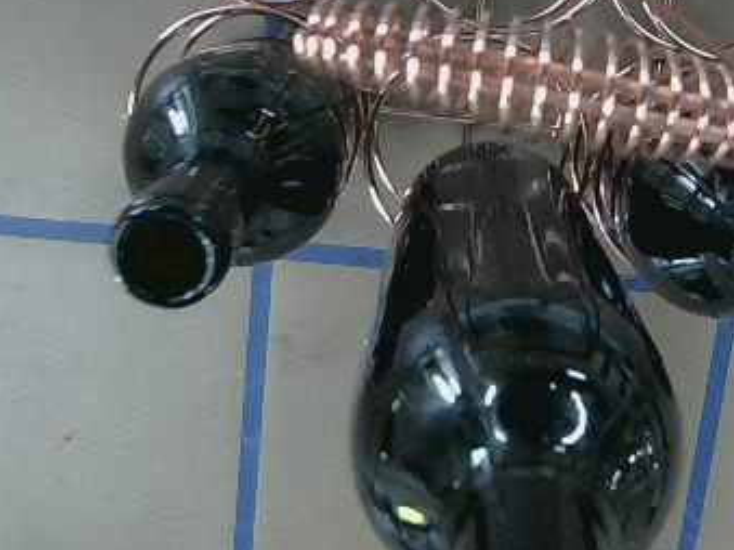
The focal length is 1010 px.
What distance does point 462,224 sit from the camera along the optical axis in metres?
0.246

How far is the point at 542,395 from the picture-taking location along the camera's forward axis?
187 mm

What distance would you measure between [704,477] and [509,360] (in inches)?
14.88

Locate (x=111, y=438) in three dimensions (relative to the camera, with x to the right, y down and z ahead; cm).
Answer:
(-13.0, 8.4, 53.4)

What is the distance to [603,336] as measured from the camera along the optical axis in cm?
20.0

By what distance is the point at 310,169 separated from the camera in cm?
32.4

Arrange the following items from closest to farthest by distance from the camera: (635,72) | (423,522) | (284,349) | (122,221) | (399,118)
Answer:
1. (635,72)
2. (423,522)
3. (122,221)
4. (399,118)
5. (284,349)

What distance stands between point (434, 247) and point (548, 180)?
5.6cm

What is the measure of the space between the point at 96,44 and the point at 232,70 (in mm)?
180

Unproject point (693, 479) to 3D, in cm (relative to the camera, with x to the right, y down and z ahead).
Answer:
(17.4, 10.9, 52.6)

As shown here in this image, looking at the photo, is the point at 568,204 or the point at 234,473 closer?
the point at 568,204

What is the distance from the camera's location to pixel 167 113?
330 millimetres

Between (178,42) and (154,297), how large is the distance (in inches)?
10.31

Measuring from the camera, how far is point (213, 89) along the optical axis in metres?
0.328

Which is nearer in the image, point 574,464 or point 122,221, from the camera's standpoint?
point 574,464

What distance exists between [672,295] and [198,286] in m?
0.172

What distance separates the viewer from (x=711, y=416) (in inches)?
20.30

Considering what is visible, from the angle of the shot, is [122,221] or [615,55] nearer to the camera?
[615,55]

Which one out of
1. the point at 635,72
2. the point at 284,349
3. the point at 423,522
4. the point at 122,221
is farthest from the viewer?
the point at 284,349

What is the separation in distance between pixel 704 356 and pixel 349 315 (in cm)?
18.4

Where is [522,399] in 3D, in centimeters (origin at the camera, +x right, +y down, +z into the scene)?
(2.9, 2.3, 18.6)

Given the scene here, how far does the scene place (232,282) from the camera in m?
0.509

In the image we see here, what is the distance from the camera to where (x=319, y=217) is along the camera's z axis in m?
0.335
